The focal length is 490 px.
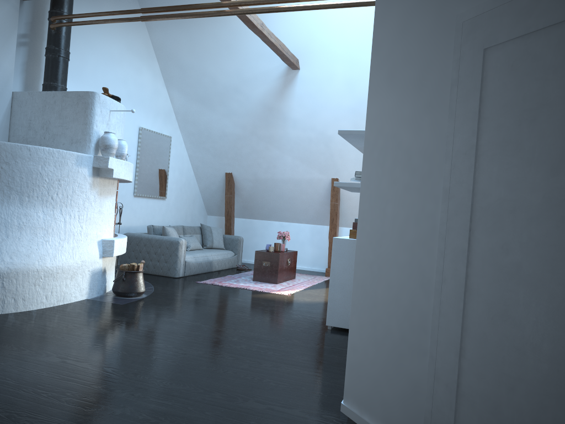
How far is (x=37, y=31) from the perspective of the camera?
6.32 m

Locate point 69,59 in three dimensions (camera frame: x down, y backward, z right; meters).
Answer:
(-1.94, -6.21, -2.71)

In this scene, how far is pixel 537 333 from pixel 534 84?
35.9 inches

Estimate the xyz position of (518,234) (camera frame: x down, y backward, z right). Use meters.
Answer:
(0.09, -1.84, 0.89)

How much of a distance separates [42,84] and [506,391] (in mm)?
6159

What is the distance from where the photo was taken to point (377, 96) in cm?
276

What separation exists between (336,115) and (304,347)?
508 centimetres

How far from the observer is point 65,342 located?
3.75m

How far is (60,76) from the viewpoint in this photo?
6111 millimetres

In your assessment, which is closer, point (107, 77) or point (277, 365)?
point (277, 365)

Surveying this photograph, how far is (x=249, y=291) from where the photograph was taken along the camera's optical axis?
22.3 ft

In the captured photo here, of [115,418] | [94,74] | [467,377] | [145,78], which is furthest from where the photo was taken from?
[145,78]

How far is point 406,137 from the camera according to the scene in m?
2.50

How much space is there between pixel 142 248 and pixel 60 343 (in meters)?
4.07

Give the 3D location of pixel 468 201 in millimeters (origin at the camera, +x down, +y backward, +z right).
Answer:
(-46, -2070, 788)

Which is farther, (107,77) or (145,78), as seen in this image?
(145,78)

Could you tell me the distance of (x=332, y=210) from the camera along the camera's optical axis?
927 centimetres

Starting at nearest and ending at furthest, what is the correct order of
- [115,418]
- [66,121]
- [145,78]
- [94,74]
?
[115,418] → [66,121] → [94,74] → [145,78]

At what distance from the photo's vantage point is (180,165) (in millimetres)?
9756

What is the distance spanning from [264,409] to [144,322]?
2.16 metres

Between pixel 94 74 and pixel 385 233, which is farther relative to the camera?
pixel 94 74

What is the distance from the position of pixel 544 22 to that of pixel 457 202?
0.76m

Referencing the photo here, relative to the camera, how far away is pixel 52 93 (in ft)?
18.5
